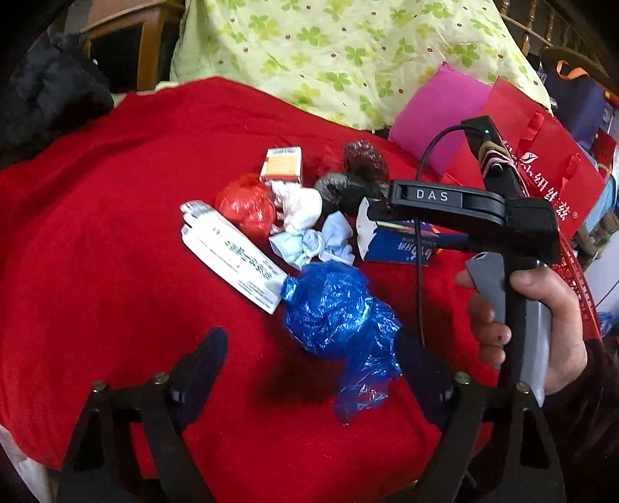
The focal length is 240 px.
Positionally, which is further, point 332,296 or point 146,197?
point 146,197

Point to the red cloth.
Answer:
(97, 240)

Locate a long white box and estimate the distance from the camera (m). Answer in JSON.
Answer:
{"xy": [232, 255], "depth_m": 0.179}

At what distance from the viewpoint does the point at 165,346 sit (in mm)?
148

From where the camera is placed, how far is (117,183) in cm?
24.7

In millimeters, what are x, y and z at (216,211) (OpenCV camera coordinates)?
(-86, -50, 205)

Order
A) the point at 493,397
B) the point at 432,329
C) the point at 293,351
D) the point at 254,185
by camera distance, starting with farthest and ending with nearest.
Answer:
the point at 254,185 → the point at 432,329 → the point at 293,351 → the point at 493,397

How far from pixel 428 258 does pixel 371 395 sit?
0.630 ft

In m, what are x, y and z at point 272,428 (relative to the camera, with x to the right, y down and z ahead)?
(-0.025, 0.110, 0.132)

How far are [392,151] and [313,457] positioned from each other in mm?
685

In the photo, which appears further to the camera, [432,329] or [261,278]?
[432,329]

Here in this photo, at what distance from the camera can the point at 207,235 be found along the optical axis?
7.26 inches

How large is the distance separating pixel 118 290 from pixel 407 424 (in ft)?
0.886

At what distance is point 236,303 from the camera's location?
187 mm

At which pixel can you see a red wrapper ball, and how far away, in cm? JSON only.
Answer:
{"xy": [246, 203], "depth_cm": 20.6}

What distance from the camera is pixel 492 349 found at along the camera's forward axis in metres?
0.125

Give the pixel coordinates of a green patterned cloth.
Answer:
(348, 50)

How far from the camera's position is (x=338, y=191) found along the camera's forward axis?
0.852 ft

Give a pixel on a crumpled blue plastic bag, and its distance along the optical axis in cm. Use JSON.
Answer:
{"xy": [333, 310], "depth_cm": 14.1}

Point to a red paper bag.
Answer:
(542,163)

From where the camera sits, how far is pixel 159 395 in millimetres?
60

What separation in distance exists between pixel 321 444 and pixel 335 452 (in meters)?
0.012

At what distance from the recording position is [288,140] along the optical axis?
0.436 meters
